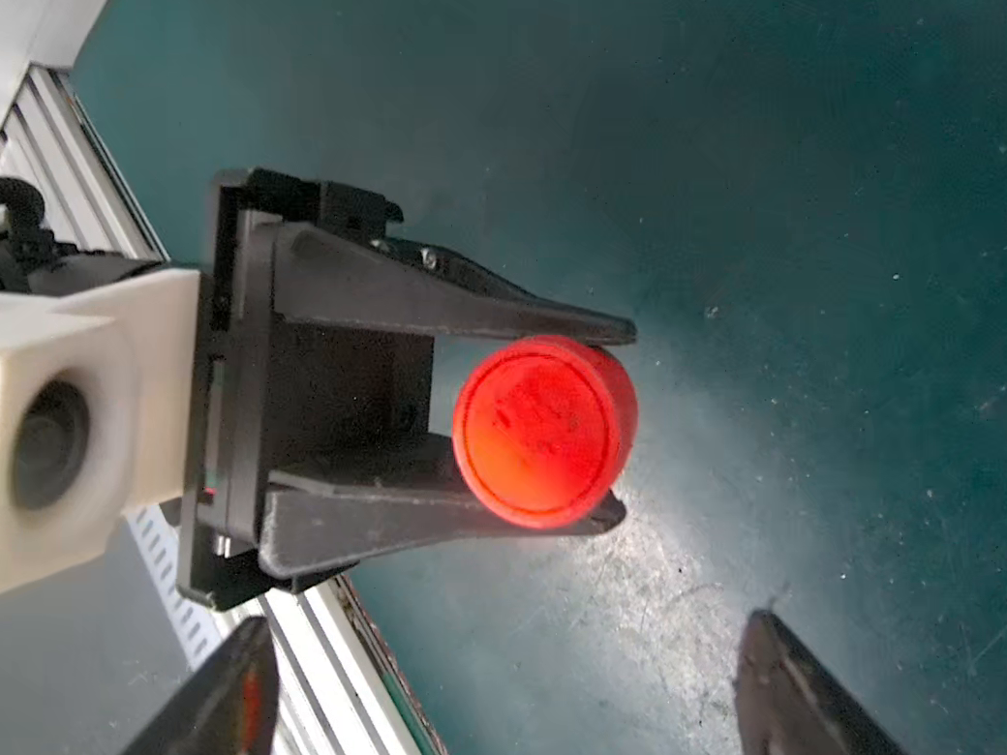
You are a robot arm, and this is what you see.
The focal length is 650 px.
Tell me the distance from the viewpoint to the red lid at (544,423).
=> The red lid at (544,423) sits about 12.5 cm away.
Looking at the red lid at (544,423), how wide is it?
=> Somewhere near 3.4 cm.
